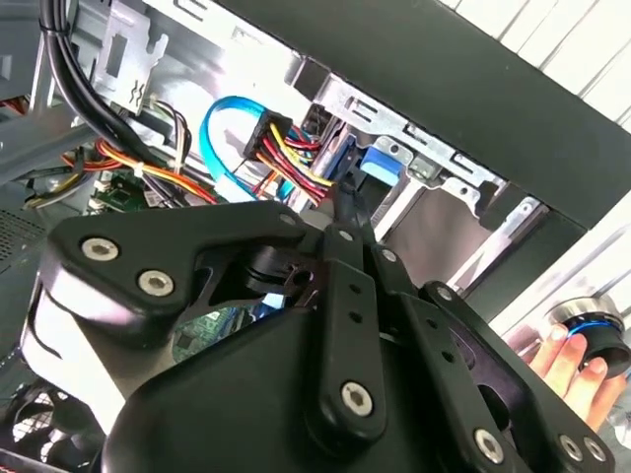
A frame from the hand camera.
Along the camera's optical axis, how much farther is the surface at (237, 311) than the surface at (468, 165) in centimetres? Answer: 22.7
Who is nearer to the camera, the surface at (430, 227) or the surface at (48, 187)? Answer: surface at (430, 227)
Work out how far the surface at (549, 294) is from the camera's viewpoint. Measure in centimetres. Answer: 38.1
